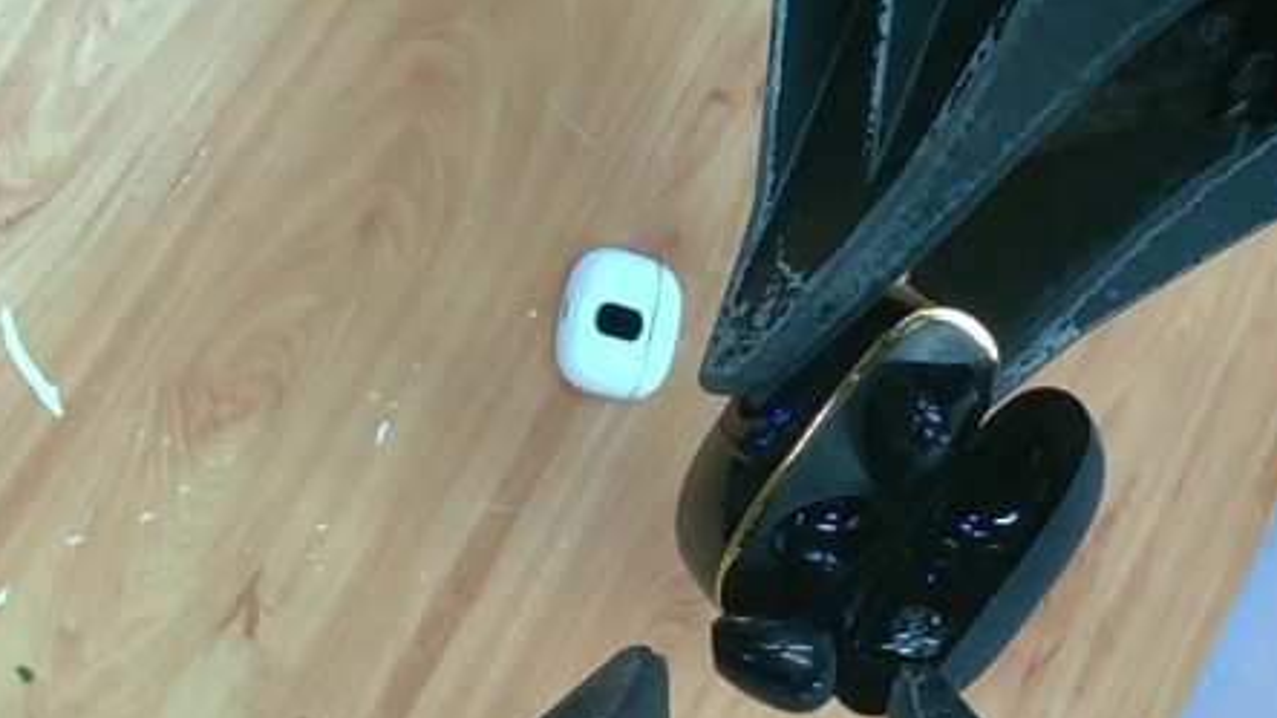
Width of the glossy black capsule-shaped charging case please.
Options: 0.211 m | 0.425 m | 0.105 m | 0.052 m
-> 0.052 m
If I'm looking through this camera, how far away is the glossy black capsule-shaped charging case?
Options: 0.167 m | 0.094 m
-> 0.167 m
